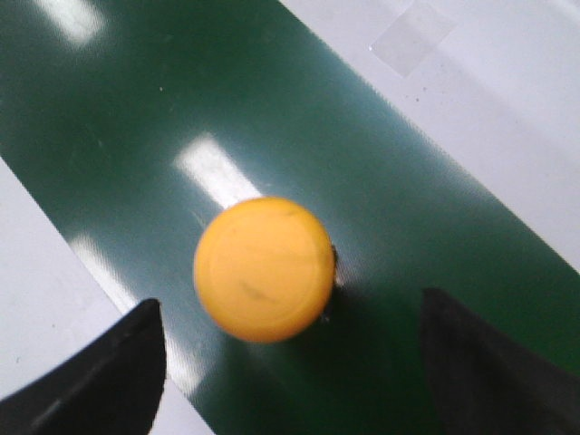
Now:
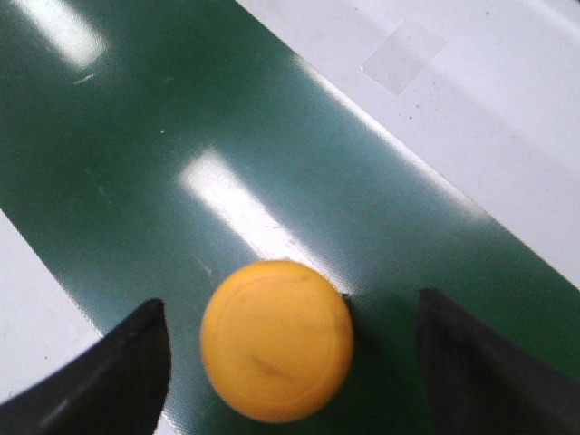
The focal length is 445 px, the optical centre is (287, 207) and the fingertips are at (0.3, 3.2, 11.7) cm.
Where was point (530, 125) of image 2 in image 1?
[534, 111]
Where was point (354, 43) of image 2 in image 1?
[364, 22]
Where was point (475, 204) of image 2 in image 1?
[476, 182]
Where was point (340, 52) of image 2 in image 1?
[349, 30]
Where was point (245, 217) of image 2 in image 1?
[239, 175]
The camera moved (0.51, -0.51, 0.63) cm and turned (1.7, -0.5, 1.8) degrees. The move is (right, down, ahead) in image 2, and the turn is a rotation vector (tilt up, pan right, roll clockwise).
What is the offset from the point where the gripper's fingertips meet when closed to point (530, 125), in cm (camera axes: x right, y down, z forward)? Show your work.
In image 1: (534, 111)
Lens distortion: small
Corrected for the turn = (534, 111) rotated by (-1.7, 0.5, -1.8) degrees = (535, 117)
Parallax in y = 117 − 125 = -8 px, too small to triangulate
Depth by eye ≈ 26.2 cm
Right of the camera ≈ 14.2 cm
Down from the camera ≈ -4.7 cm
Offset = (right, down, depth) − fingertips = (14.2, -4.7, 26.2) − (0.3, 3.2, 11.7) = (13.9, -7.9, 14.5) cm
Is that point where the fingertips would close? no
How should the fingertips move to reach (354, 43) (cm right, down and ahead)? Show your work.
In image 1: (364, 22)
Lens distortion: small
Corrected for the turn = (364, 22) rotated by (-1.7, 0.5, -1.8) degrees = (361, 35)
Parallax in y = 35 − 43 = -8 px, too small to triangulate
Depth by eye ≈ 28.6 cm
Right of the camera = (x − centre x) × depth ÷ focal length = (354 − 287) × 28.6 ÷ 445 = 4.3 cm
Down from the camera = (y − centre y) × depth ÷ focal length = (43 − 207) × 28.6 ÷ 445 = -10.5 cm
Offset = (right, down, depth) − fingertips = (4.3, -10.5, 28.6) − (0.3, 3.2, 11.7) = (4.0, -13.7, 16.9) cm
Is that point where the fingertips would close? no
